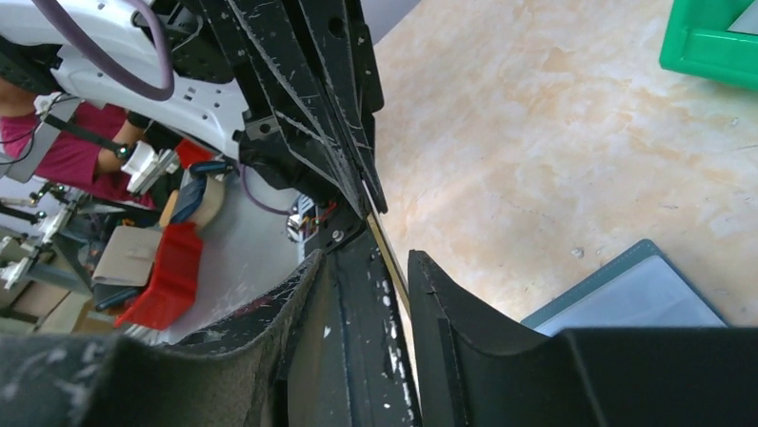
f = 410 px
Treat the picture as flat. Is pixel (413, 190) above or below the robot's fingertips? Above
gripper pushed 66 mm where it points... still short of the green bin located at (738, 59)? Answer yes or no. Yes
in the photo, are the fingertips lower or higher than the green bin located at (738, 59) Lower
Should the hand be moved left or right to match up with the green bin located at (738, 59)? Right
